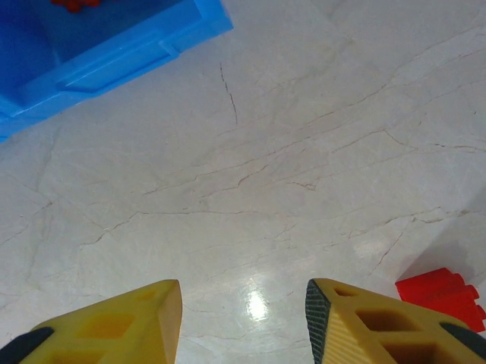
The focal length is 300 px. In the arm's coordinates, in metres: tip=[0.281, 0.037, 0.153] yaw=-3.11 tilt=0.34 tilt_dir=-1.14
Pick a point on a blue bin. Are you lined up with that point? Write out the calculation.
Blue bin: at (140, 34)
Spot straight below the gripper: (268, 200)
Error right in the image ≈ -0.068 m
Error up in the image ≈ 0.108 m
Image right, in the arm's axes = (cos(yaw), sin(yaw)) = (cos(-3.11), sin(-3.11)) = (-1.000, -0.032)
Image up, in the arm's axes = (-sin(yaw), cos(yaw)) = (0.032, -1.000)
Move = error right × image right + error up × image up = -0.068 × (-1.000, -0.032) + 0.108 × (0.032, -1.000) = (0.071, -0.106) m
New position = tip + move = (0.281, 0.037) + (0.071, -0.106) = (0.352, -0.069) m
Length of the move = √(0.071² + (-0.106)²) = 0.128 m
Lined up (within 0.02 m)? 0.128 ≥ 0.02, so no
